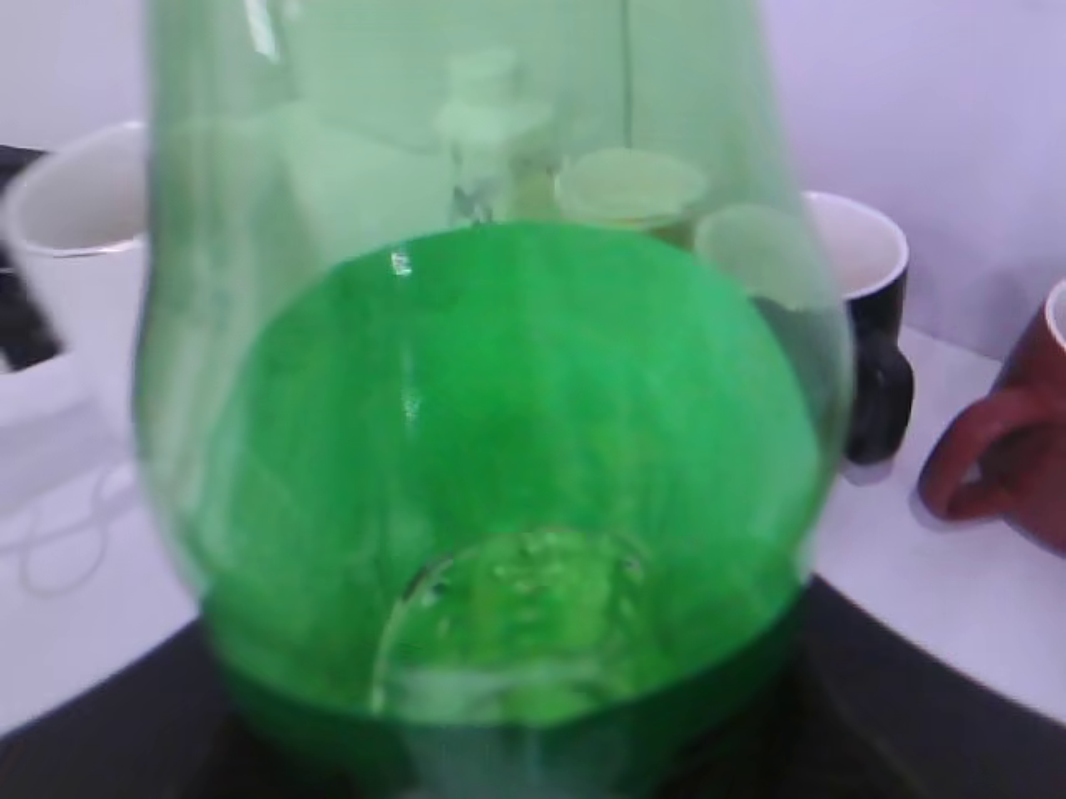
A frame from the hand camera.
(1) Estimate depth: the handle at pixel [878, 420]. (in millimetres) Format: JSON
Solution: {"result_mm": 295}
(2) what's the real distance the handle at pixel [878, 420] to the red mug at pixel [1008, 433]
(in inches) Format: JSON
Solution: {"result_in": 1.7}
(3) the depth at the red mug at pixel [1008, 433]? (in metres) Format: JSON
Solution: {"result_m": 0.290}
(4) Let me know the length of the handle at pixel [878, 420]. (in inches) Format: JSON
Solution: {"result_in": 1.8}
